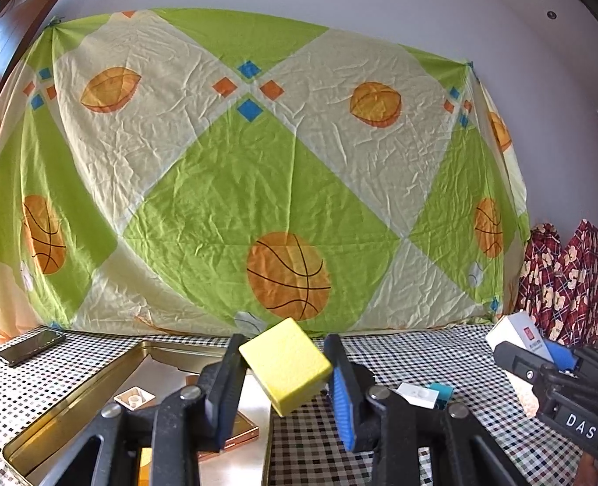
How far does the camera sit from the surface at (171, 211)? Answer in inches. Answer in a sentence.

The range from the camera to the surface at (171, 211) is 16.6in.

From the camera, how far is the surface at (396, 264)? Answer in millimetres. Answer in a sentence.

In camera coordinates, the surface at (396, 264) has a depth of 522mm.

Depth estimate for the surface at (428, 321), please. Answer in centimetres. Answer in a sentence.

The surface at (428, 321) is at a depth of 54.5cm.

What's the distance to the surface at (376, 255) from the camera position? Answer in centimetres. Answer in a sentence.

Along the camera's viewing axis, the surface at (376, 255) is 51.1cm out.

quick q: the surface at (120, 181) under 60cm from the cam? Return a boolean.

True

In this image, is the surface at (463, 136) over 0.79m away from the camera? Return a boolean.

False

